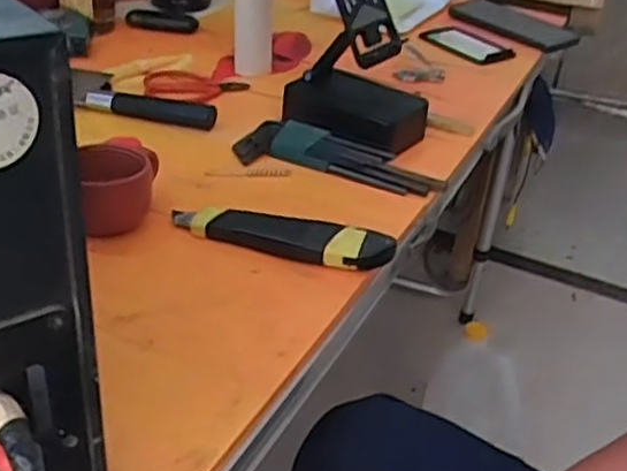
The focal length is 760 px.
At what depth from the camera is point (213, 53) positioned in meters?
0.88

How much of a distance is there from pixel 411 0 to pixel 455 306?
1.854 feet

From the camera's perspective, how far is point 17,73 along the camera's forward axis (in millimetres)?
205

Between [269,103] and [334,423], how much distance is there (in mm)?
384

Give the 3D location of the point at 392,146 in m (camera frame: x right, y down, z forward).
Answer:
(0.068, -0.076, 0.657)

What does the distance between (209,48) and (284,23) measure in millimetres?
120

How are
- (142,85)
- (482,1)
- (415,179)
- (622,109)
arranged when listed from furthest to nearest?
(622,109)
(482,1)
(142,85)
(415,179)

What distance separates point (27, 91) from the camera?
0.686 feet

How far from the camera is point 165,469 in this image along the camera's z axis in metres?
0.37

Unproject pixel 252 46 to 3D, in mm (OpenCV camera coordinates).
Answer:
(-68, -210, 856)

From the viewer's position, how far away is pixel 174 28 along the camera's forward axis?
2.992 feet

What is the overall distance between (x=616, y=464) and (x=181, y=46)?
70.7 centimetres

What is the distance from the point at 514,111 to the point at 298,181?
291mm

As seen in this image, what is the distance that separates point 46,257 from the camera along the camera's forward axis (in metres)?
0.24

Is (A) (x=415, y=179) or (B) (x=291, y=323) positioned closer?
(B) (x=291, y=323)

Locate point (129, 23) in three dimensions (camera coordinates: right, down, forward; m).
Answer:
(-0.220, -0.253, 0.922)

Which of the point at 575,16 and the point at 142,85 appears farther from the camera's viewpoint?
the point at 575,16

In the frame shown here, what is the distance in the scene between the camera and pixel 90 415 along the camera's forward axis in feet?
0.91

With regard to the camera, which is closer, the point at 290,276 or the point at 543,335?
the point at 290,276

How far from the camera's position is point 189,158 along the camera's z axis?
0.67 metres

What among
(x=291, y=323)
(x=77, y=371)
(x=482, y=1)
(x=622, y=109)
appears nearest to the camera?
(x=77, y=371)

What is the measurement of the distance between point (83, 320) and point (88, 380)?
0.03 meters

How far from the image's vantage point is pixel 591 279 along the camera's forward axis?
1.43 m
